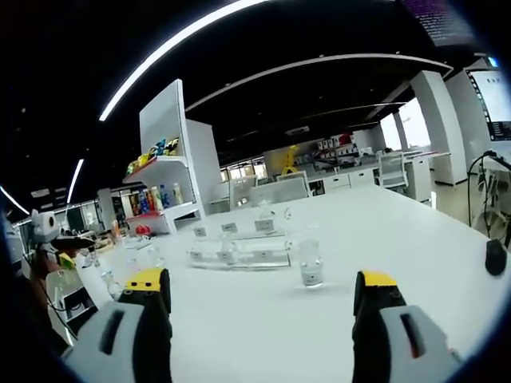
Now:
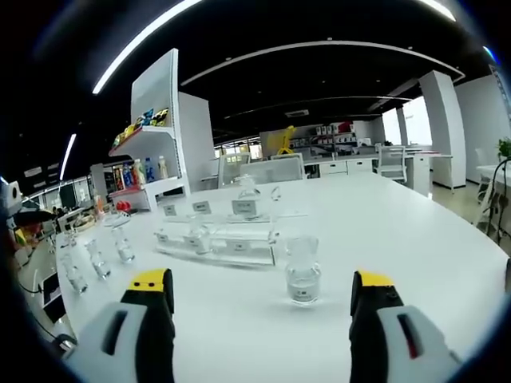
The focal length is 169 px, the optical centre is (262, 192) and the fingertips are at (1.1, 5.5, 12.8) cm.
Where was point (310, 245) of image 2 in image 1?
[313, 244]
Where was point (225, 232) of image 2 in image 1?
[251, 246]
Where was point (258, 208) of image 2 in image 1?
[275, 225]
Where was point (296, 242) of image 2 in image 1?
[302, 243]
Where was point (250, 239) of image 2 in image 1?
[271, 249]
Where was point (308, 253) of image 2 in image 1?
[312, 250]
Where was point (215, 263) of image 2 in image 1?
[243, 269]
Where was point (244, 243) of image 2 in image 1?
[267, 252]
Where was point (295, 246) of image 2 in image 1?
[302, 246]
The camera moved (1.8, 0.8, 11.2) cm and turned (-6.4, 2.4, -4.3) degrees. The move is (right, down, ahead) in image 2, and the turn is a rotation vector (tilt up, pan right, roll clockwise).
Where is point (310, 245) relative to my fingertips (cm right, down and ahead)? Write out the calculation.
In image 1: (313, 244)
Lens distortion: too large to triangulate
Estimated depth ≈ 17.3 cm
Right of the camera ≈ 5.2 cm
Down from the camera ≈ 5.8 cm
From the fingertips = (right, down, depth) - fingertips = (5.2, 5.8, 17.3) - (1.1, 5.5, 12.8) = (4.1, 0.3, 4.5) cm
Between the fingers? no
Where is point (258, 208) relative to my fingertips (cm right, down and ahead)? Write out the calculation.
In image 1: (275, 225)
Lens distortion: small
With the camera's turn undone = (275, 225) rotated by (6.4, -2.4, 4.3) degrees = (266, 206)
Shift in x = 266 - 258 = 8 px, too small to triangulate
Estimated depth ≈ 32.4 cm
Right of the camera = (x - centre x) × depth / focal length = (258 - 262) × 32.4 / 169 = -0.8 cm
Down from the camera = (y - centre y) × depth / focal length = (208 - 192) × 32.4 / 169 = 3.1 cm
From the fingertips = (right, down, depth) - fingertips = (-0.8, 3.1, 32.4) - (1.1, 5.5, 12.8) = (-1.9, -2.4, 19.6) cm
Between the fingers? no
